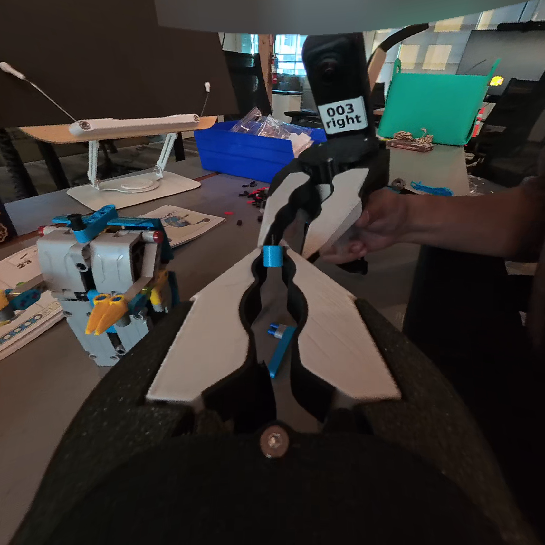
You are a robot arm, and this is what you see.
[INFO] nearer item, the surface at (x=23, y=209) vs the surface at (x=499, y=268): The surface at (x=499, y=268).
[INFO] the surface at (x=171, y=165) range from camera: 73.4 centimetres.
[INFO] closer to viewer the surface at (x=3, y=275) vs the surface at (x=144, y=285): The surface at (x=144, y=285).
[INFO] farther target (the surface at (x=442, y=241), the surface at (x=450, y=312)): The surface at (x=442, y=241).
